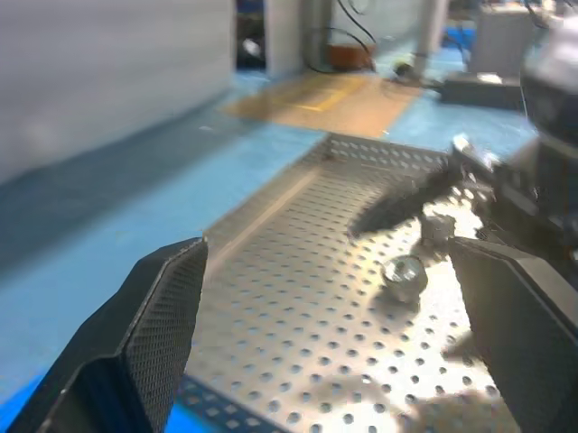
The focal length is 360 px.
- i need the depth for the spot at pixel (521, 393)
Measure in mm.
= 72
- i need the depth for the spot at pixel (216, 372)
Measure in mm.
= 245
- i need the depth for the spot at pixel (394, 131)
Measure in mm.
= 608
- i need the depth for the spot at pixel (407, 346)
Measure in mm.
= 255
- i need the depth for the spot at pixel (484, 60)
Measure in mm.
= 791
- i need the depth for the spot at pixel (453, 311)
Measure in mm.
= 280
